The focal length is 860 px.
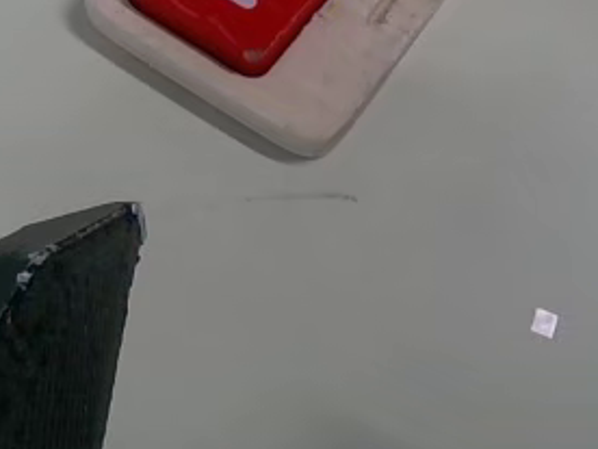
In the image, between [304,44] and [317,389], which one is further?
[304,44]

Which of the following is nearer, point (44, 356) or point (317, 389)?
point (44, 356)

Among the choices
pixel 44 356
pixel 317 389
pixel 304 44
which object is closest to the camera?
pixel 44 356

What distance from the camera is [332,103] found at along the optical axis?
16.5 centimetres

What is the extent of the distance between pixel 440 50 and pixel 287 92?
35 mm

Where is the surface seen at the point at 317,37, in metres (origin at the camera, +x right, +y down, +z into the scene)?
(0.004, -0.037, 0.169)

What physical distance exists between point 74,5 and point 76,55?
1.2 centimetres

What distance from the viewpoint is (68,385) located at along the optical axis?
82mm

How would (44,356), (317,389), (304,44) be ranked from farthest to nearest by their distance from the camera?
(304,44) → (317,389) → (44,356)

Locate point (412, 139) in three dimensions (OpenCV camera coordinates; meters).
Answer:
(0.022, -0.017, 0.166)

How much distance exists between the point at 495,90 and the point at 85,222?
0.344 ft

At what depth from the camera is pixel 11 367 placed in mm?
71

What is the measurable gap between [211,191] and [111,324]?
66 mm

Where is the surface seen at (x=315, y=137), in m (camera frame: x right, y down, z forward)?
(0.003, -0.017, 0.162)

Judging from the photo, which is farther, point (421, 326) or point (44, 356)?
point (421, 326)

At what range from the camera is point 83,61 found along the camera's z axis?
16.8 centimetres

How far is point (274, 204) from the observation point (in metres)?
0.159

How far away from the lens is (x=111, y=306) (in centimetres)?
9.5

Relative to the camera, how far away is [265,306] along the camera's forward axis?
15.0 centimetres

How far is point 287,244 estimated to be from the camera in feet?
0.511

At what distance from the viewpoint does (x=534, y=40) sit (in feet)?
0.584

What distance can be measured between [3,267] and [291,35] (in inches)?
3.98
